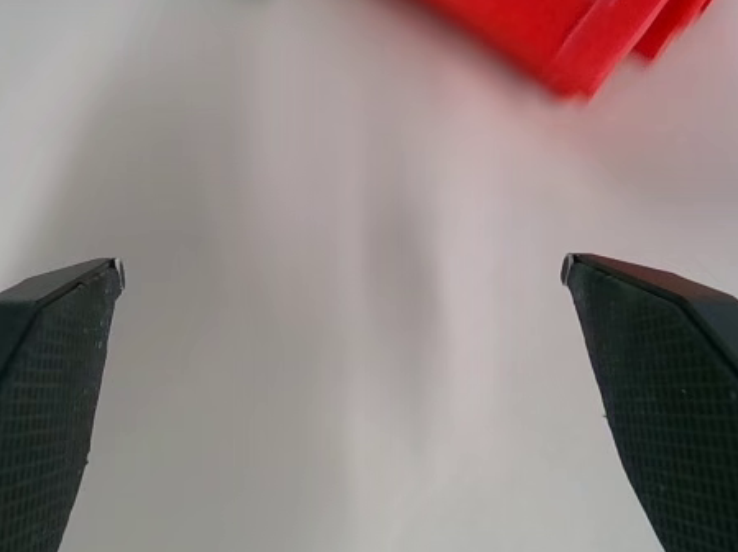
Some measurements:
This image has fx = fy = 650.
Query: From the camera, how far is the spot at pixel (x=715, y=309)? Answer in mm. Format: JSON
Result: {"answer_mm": 77}
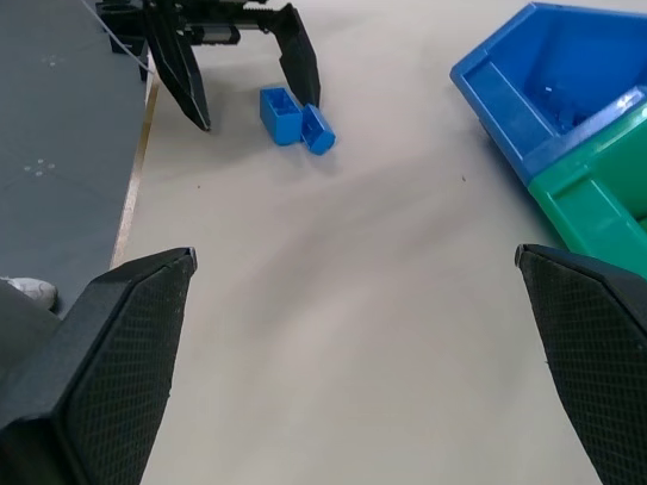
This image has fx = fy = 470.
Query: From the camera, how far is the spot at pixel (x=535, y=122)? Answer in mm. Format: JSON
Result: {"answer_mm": 249}
